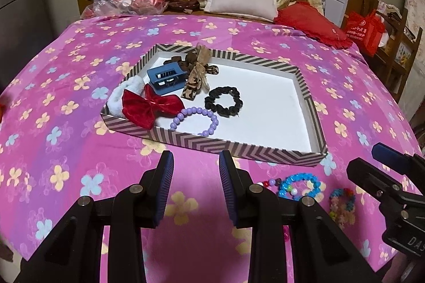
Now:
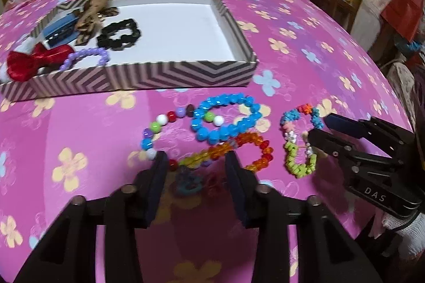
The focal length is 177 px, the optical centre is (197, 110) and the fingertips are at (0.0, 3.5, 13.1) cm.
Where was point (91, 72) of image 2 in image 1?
[214, 141]
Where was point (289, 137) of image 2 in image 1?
[333, 208]
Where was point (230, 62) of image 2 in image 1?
[311, 153]
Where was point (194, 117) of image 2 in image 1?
[280, 188]
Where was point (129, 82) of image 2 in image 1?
[240, 153]
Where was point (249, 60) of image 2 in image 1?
[322, 151]
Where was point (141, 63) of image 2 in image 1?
[255, 146]
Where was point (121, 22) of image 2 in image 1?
[225, 87]
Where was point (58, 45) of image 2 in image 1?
[167, 94]
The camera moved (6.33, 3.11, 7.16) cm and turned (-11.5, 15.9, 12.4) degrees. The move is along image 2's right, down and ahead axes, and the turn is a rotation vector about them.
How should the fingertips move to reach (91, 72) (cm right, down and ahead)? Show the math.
Same point in image 1: (214, 141)
Lens distortion: too large to triangulate
Depth by eye ≈ 13.7 cm
Right of the camera ≈ -9.6 cm
Down from the camera ≈ -3.5 cm
Offset = (right, down, depth) - fingertips = (-9.6, -3.5, 13.7) - (0.0, 3.5, 13.1) = (-9.6, -7.0, 0.6) cm
Between the fingers? no
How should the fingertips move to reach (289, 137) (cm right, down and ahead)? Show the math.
Same point in image 1: (333, 208)
Lens distortion: too large to triangulate
Depth by eye ≈ 15.3 cm
Right of the camera ≈ 8.9 cm
Down from the camera ≈ 2.6 cm
Offset = (right, down, depth) - fingertips = (8.9, 2.6, 15.3) - (0.0, 3.5, 13.1) = (8.9, -0.9, 2.2) cm
Between the fingers? no
